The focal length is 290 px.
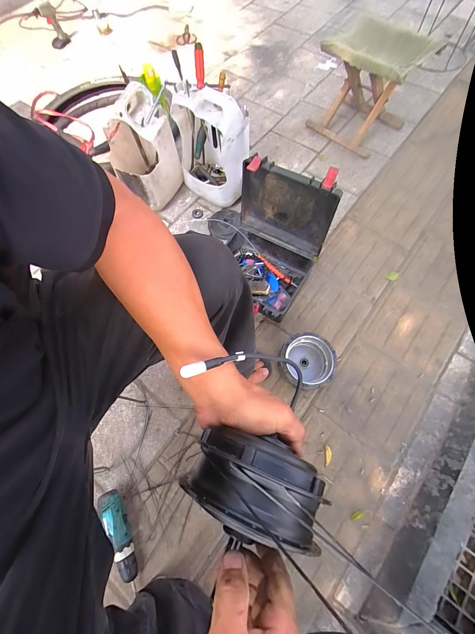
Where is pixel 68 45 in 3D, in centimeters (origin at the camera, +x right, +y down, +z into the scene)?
(-92.7, -148.8, 156.8)

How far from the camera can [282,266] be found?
95.2 centimetres

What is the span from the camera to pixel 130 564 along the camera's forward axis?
64.4 cm

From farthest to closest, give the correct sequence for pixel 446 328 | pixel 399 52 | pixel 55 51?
pixel 55 51
pixel 399 52
pixel 446 328

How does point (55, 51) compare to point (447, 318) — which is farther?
point (55, 51)

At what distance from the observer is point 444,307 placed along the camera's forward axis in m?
0.87

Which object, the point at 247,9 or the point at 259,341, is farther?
the point at 247,9

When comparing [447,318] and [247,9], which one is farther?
[247,9]

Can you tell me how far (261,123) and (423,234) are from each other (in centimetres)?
81.2

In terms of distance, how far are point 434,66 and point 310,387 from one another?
1.53 meters

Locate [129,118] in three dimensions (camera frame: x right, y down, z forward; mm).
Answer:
(-318, -584, 842)

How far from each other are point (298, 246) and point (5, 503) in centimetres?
82.2

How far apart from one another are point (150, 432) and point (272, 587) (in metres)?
0.59

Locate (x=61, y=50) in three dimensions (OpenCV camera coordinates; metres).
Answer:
(-0.950, -1.431, 1.537)

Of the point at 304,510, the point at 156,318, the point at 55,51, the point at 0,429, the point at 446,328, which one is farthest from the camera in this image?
the point at 55,51

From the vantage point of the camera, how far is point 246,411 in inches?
11.83

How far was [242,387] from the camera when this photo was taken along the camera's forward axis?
311 millimetres

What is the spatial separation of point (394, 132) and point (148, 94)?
0.95 meters

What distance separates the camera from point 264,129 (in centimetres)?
121.5

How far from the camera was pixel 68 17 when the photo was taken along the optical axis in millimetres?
1605

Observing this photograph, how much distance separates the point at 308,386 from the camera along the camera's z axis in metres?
0.74

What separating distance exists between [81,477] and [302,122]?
4.634ft

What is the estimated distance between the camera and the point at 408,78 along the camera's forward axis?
1.24 m
